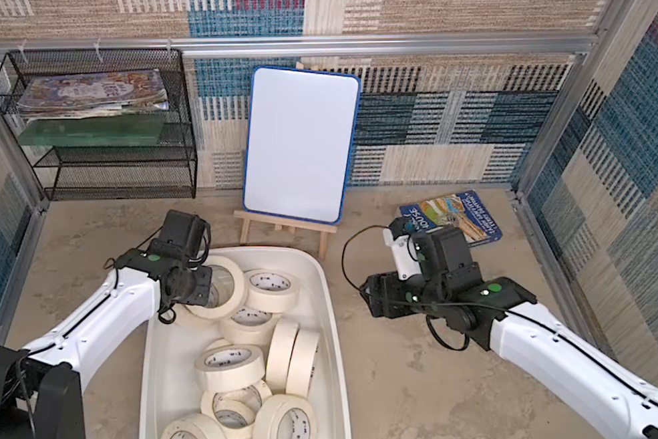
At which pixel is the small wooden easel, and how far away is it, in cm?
(324, 229), 105.8 cm
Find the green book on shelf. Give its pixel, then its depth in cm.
(38, 131), 104.7 cm
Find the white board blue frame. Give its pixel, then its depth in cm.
(300, 134), 101.3 cm
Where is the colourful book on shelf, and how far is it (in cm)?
(109, 90), 87.8 cm
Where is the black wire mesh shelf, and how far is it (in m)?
(118, 124), 1.060 m
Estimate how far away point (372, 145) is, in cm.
119.3
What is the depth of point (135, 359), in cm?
85.8
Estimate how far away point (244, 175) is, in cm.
107.0
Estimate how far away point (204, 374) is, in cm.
81.2
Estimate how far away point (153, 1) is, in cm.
91.5
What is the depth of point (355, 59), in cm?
102.1
